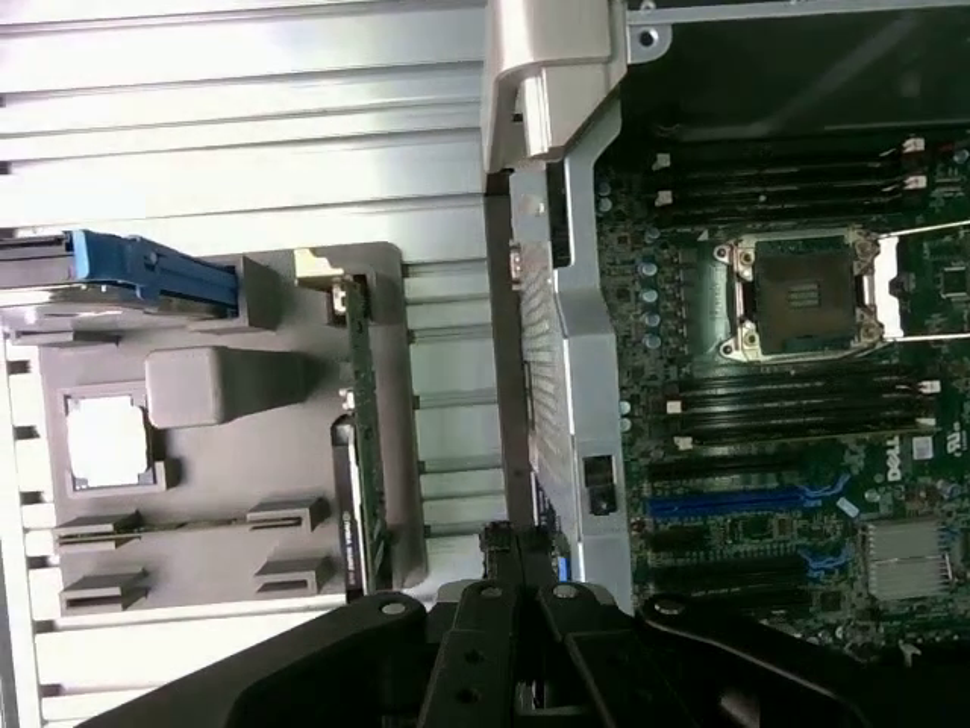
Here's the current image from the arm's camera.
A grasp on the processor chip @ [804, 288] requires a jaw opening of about 59 millimetres.
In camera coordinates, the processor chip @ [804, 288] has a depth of 342 millimetres.
